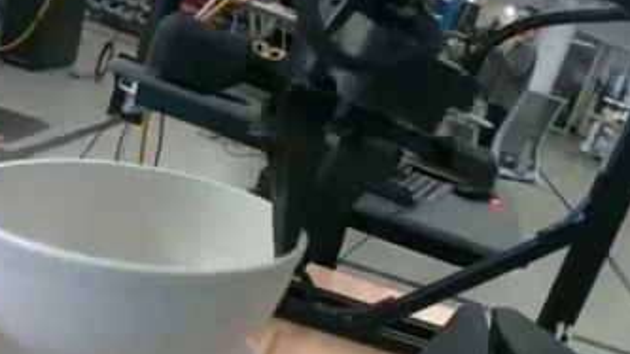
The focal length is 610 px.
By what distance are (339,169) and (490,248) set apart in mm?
761

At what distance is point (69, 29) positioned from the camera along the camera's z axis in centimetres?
455.7

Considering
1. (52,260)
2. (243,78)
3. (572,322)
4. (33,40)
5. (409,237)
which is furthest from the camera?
(33,40)

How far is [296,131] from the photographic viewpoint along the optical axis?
30.6cm

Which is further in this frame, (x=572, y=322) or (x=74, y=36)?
(x=74, y=36)

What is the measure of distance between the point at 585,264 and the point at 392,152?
463 mm

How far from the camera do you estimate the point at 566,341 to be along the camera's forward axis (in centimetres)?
69.4

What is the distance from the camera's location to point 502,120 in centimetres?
399.6

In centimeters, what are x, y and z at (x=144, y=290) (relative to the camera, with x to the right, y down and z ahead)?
(-6.4, 4.4, 25.1)

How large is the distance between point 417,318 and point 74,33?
4.356 meters

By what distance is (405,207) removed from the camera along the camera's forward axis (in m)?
1.092

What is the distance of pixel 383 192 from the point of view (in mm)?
1106

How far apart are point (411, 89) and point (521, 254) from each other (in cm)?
48.6

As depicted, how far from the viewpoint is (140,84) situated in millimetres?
1123

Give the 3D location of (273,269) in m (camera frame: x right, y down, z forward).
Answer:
(-0.017, 0.042, 0.279)

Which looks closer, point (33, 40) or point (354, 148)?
point (354, 148)

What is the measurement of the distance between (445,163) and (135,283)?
0.164 metres

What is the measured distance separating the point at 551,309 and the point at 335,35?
0.535 m

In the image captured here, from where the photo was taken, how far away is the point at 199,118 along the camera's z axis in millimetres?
1088

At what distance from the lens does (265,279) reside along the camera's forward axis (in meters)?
0.277

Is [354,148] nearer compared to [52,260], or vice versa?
[52,260]

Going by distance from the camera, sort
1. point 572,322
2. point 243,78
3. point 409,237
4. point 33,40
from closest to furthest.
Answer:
point 243,78 < point 572,322 < point 409,237 < point 33,40

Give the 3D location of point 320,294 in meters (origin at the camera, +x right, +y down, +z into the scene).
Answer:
(0.009, 0.147, 0.773)
